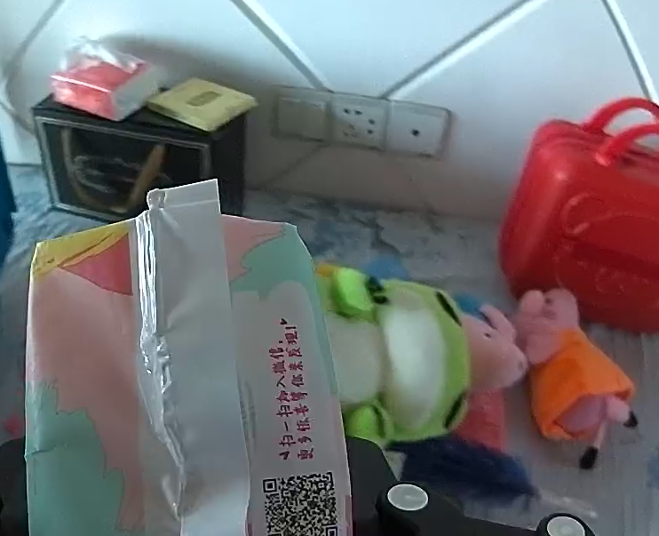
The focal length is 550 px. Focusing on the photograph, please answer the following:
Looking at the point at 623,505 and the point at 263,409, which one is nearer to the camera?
the point at 263,409

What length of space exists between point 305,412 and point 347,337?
34.7 cm

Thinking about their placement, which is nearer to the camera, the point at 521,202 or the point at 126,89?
the point at 126,89

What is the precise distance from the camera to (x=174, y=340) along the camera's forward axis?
0.074 m

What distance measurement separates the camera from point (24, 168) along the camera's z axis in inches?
32.98

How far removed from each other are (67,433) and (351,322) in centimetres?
37.1

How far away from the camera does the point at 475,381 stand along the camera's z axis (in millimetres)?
512

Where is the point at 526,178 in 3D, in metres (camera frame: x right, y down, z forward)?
(0.265, -0.113, 0.685)

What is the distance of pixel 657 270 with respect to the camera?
0.640 meters

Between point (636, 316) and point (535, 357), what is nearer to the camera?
point (535, 357)

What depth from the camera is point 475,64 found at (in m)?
0.717

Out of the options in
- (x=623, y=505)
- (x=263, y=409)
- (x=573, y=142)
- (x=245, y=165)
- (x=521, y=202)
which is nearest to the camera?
(x=263, y=409)

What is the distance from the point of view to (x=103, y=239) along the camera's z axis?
0.082 meters

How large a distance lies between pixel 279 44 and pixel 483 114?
1.029ft

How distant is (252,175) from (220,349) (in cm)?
80.2

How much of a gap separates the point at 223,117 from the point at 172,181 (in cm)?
10.7

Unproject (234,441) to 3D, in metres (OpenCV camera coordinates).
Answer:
(-0.012, 0.023, 0.070)

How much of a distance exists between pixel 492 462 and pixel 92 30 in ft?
2.500

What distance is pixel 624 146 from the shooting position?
0.589m

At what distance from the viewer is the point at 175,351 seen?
0.241ft

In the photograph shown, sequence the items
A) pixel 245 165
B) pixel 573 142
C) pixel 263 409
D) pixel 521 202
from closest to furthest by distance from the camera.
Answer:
pixel 263 409
pixel 573 142
pixel 521 202
pixel 245 165

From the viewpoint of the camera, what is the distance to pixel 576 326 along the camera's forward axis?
0.645 m

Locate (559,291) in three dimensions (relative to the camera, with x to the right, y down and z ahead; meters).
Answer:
(0.306, 0.031, 0.674)
